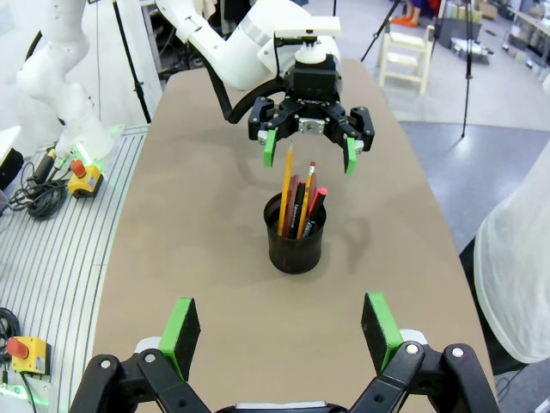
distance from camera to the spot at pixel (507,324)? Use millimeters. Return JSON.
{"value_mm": 450}

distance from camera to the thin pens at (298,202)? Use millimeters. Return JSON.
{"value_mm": 427}

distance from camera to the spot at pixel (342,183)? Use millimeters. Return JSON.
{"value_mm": 570}

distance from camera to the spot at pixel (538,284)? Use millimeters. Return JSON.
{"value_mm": 378}

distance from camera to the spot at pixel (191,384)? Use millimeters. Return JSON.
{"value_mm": 369}

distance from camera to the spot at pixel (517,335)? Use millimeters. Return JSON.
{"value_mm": 425}

